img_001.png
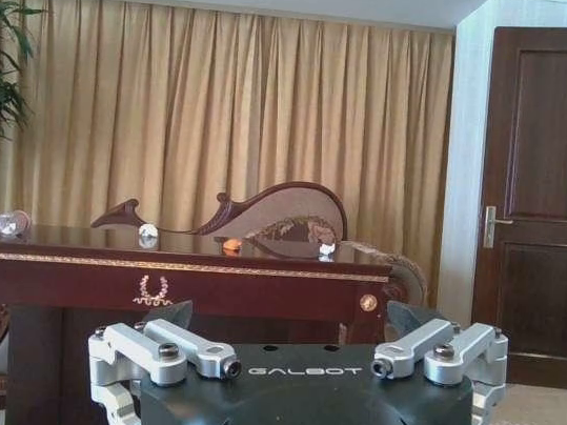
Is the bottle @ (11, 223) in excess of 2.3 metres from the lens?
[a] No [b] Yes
[a]

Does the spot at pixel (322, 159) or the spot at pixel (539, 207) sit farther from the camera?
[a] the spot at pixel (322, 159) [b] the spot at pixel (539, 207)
[a]

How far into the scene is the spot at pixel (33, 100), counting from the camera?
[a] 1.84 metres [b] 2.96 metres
[b]

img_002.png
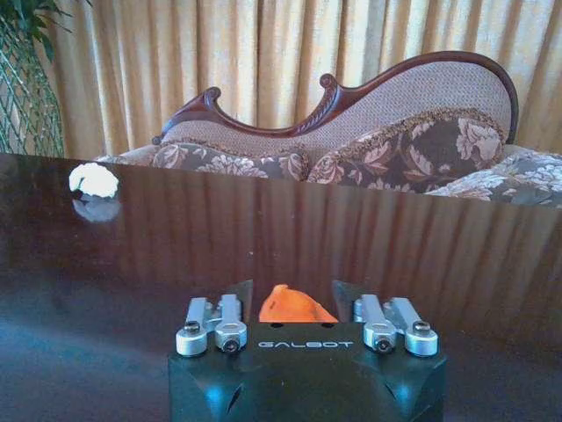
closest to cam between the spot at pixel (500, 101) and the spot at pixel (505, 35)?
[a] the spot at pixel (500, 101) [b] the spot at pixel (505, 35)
[a]

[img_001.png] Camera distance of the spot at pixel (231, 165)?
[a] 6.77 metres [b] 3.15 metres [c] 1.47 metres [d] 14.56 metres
[b]

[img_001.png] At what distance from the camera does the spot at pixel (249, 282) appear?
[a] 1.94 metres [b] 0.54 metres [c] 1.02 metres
[c]

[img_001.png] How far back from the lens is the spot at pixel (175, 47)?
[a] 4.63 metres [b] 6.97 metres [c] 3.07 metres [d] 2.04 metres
[c]

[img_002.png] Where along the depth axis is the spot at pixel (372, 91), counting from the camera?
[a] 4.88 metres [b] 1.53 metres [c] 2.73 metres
[b]

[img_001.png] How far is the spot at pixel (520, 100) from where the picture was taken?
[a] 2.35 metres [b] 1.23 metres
[a]

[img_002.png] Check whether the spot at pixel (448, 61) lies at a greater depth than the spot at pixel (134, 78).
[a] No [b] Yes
[a]

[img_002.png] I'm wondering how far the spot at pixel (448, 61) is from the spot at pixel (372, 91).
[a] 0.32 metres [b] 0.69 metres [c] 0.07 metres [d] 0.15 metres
[a]

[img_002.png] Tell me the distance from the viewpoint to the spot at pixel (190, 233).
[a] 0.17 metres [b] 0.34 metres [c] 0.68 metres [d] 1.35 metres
[b]

